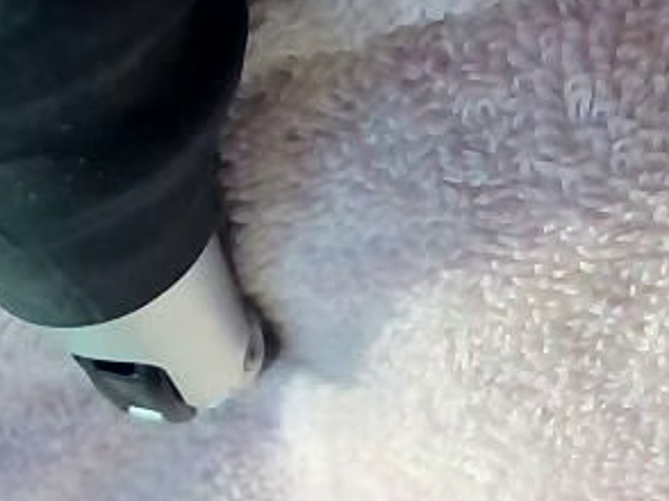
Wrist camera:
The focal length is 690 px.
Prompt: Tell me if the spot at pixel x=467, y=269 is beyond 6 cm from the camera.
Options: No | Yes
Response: Yes

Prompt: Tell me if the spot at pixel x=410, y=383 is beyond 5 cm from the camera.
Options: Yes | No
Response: Yes

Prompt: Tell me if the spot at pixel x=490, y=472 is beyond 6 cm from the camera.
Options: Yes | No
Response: Yes

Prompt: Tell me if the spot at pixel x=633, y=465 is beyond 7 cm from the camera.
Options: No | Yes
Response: Yes

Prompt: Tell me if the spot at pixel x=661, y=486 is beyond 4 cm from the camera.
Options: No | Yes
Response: Yes

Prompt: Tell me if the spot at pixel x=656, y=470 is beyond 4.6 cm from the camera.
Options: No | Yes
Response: Yes

